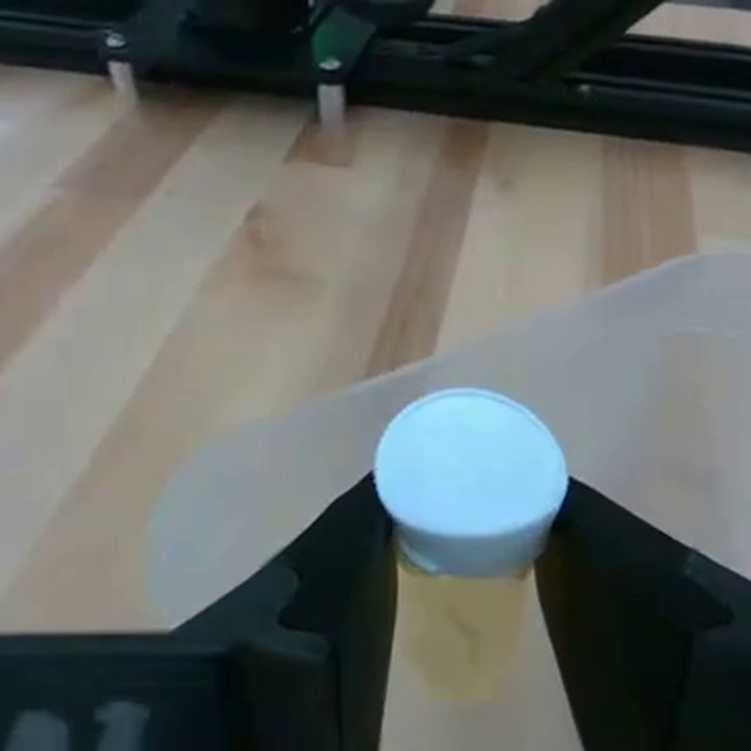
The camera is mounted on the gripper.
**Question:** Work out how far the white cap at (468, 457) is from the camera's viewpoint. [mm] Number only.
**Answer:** 94

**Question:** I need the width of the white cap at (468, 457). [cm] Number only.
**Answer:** 2.6

